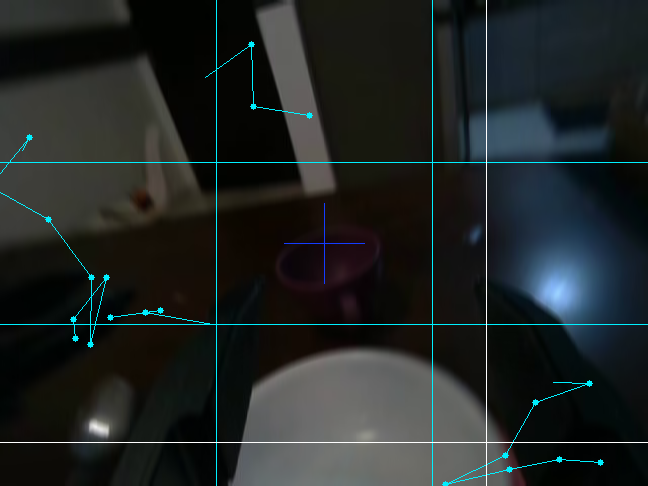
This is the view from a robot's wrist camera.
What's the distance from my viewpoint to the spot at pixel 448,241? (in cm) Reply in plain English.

Measured from the camera, the spot at pixel 448,241 is 45.3 cm away.

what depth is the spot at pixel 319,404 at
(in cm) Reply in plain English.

From the lens, the spot at pixel 319,404 is about 27.0 cm away.

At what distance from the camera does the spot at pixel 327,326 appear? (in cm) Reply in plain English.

The spot at pixel 327,326 sits 36.1 cm from the camera.

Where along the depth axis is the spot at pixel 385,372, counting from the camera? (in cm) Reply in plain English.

The spot at pixel 385,372 sits 27.5 cm from the camera.

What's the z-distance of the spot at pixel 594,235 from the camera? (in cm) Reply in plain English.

The distance from the camera to the spot at pixel 594,235 comes out to 39.8 cm.

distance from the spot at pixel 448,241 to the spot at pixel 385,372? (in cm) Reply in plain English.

Between the spot at pixel 448,241 and the spot at pixel 385,372, the distance is 22.0 cm.

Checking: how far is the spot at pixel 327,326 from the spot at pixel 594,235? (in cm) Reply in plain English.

The direct distance between the spot at pixel 327,326 and the spot at pixel 594,235 works out to 27.4 cm.

